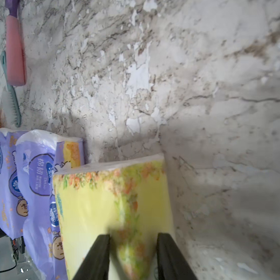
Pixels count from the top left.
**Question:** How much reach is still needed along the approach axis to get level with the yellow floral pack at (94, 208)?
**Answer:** 9 millimetres

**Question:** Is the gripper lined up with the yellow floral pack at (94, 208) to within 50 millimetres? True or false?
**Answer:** true

